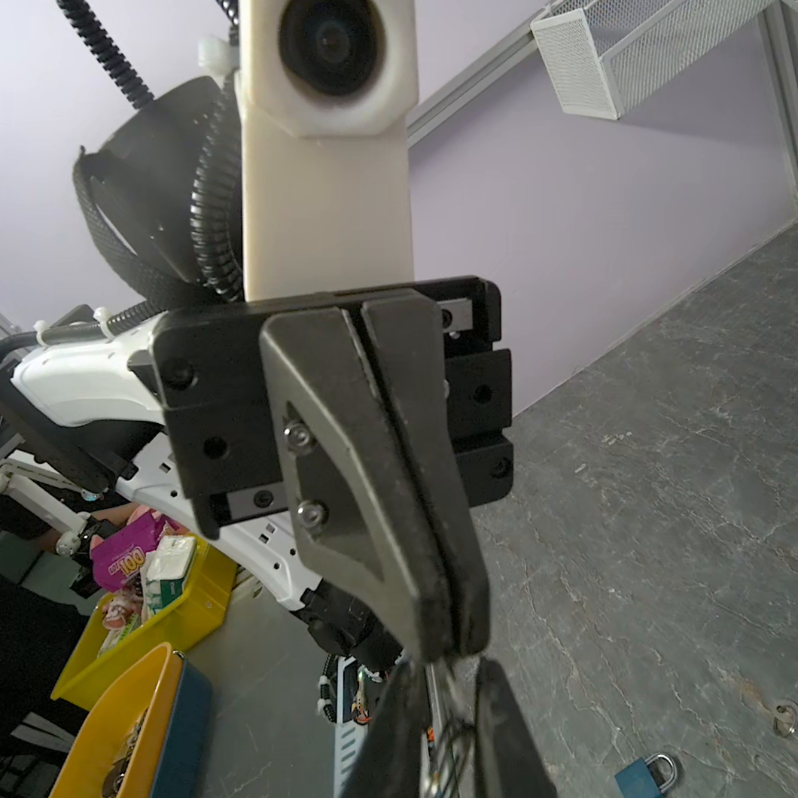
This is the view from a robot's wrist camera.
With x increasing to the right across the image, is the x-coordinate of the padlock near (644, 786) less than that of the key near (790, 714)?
yes

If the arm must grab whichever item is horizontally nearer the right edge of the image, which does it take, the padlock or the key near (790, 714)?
the key

